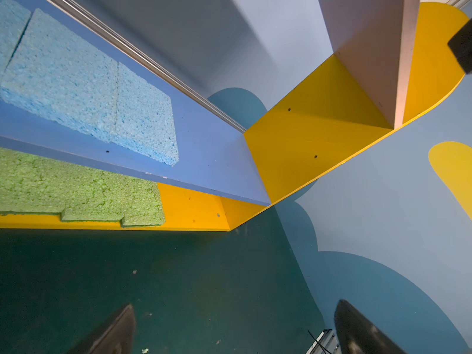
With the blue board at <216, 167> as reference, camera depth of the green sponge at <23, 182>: closer.
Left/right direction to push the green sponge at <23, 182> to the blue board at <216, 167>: right.
